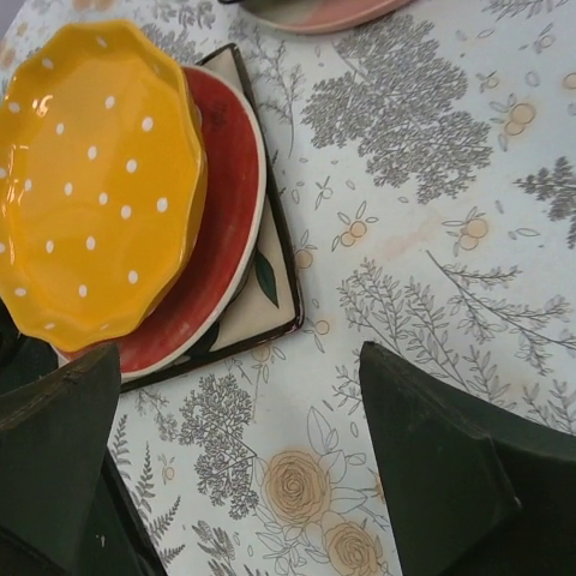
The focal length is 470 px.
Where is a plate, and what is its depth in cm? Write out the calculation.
Pixel: (210, 281)
Edges: (168, 363), (237, 88)
Apparent span = √((237 - 168)² + (363 - 88)²) = 284 px
True span ≈ 16.8 cm
Distance = focal length · true span / apparent span = 470 · 16.8 / 284 = 27.8 cm
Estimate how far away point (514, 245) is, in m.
0.219
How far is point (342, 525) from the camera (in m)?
0.238
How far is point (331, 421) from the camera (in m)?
0.252
